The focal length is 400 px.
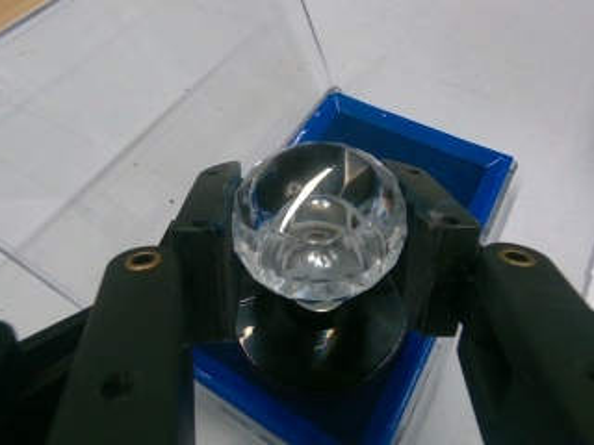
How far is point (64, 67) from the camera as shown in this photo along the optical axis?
0.230 meters

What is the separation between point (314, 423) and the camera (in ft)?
0.376

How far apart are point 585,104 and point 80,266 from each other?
24.5 centimetres

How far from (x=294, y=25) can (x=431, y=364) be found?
0.206 meters

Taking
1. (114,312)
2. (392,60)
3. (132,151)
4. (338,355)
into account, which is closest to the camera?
(114,312)

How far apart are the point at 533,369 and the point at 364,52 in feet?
0.687

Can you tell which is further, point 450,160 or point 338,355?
point 450,160

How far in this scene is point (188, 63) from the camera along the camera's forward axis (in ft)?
0.746

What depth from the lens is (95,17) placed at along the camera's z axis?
0.256 meters

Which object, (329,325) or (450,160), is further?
(450,160)

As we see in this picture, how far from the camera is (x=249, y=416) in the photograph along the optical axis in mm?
116

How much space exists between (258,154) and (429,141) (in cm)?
7.6

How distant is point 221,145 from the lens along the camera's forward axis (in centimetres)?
19.3

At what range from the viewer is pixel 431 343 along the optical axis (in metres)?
0.127

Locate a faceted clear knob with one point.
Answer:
[318, 223]

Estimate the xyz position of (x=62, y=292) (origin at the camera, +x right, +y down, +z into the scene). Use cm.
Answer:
(-9.2, 2.7, 15.5)

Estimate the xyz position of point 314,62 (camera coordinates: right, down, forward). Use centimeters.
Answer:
(1.0, -8.9, 22.5)

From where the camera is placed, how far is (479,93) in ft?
0.679
